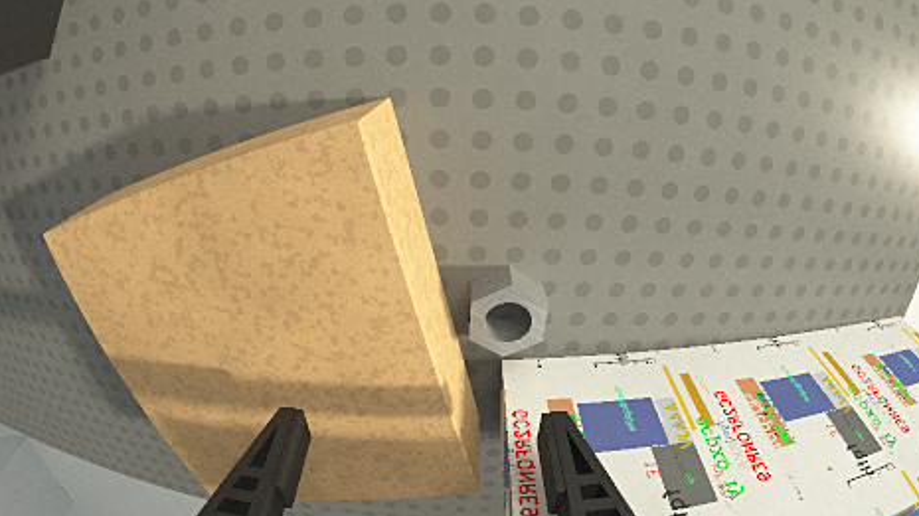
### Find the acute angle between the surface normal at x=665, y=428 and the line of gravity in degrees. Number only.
90

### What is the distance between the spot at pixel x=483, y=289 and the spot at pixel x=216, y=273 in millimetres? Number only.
84

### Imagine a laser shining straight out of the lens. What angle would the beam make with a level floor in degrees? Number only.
63

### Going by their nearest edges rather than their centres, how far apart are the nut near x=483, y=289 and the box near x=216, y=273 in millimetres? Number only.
6

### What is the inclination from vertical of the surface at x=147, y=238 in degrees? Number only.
90

